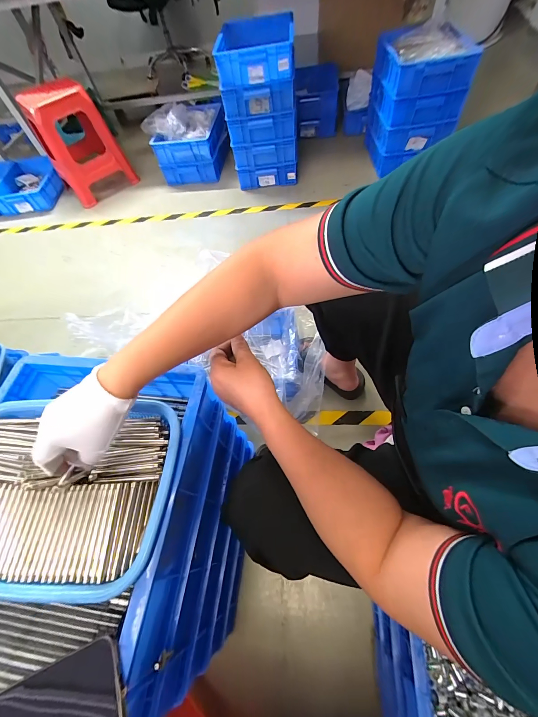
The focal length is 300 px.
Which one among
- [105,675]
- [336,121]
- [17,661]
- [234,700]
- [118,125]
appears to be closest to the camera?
[105,675]

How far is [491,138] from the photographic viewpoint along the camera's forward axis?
0.187m

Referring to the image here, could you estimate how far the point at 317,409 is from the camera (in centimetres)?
85.3

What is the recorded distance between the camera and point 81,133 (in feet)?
5.460

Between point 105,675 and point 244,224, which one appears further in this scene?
point 244,224

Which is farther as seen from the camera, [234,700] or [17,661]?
[234,700]

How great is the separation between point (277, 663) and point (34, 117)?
2.048m

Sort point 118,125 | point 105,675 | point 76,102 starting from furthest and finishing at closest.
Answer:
point 118,125 → point 76,102 → point 105,675

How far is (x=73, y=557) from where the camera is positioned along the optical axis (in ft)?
1.049

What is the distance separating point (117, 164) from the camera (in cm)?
151.7

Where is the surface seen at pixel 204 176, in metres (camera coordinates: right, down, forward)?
(-0.332, -0.932, 1.543)

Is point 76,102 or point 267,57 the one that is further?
point 76,102

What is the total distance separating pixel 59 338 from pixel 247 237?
0.868 metres

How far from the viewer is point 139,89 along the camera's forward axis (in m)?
2.004

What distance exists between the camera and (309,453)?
333 mm

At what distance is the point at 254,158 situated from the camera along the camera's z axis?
135.8cm

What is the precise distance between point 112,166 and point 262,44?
0.882 meters

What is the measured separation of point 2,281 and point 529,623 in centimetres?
186.8

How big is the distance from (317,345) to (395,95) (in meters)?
1.084

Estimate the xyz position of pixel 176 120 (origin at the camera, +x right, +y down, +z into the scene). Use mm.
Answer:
(-418, -1075, 1358)

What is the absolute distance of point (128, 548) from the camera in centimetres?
32.2

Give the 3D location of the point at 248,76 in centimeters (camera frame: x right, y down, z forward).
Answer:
(-7.5, -103.7, 110.6)

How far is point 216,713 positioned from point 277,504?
0.554 meters
